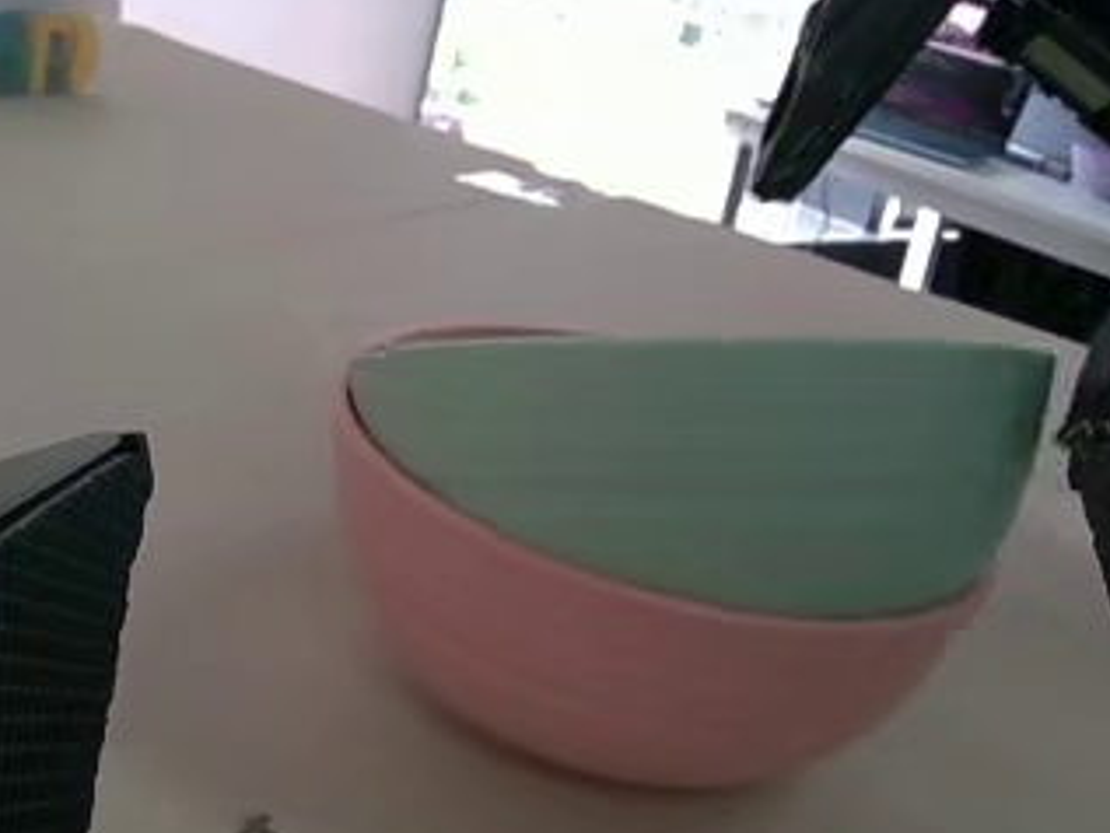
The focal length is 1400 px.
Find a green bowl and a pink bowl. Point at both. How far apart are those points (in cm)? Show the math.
Green bowl: pixel (842, 509), depth ≈ 22.1 cm
Pink bowl: pixel (611, 680), depth ≈ 23.3 cm
Gap across the image ≈ 4.7 cm
Depth gap = 23.3 - 22.1 = 1.2 cm
Straight-line distance = √(gap across the image² + depth gap²) = √(4.7² + 1.2²) = 4.9 cm
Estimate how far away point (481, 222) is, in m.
0.654
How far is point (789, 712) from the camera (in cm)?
23.8
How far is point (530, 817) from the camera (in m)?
0.245
